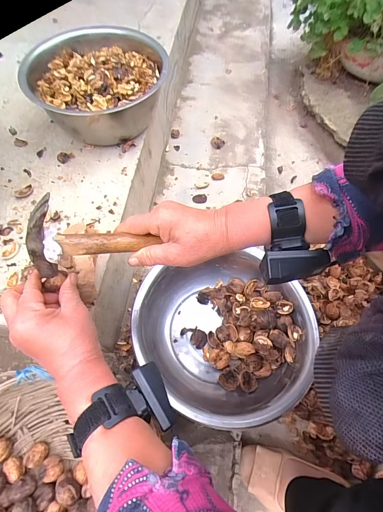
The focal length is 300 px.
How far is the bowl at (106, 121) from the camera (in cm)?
56.0
